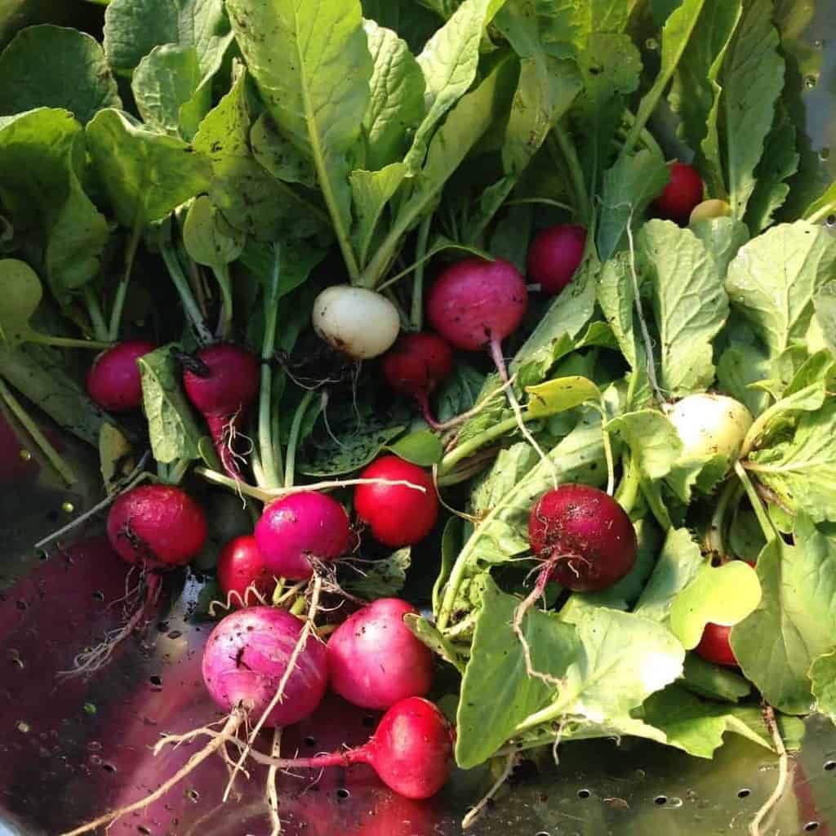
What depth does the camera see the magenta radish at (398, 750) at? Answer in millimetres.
About 394 millimetres from the camera.

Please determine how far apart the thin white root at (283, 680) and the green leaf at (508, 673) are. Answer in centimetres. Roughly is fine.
Looks like 7 centimetres.

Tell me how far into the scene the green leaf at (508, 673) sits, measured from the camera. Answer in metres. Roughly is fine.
I'd estimate 0.37 metres.

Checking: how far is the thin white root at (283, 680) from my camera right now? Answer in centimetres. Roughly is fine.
Maybe 39 centimetres.

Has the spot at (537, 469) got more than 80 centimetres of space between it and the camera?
No.

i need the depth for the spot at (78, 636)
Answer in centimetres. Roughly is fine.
Maybe 44 centimetres.

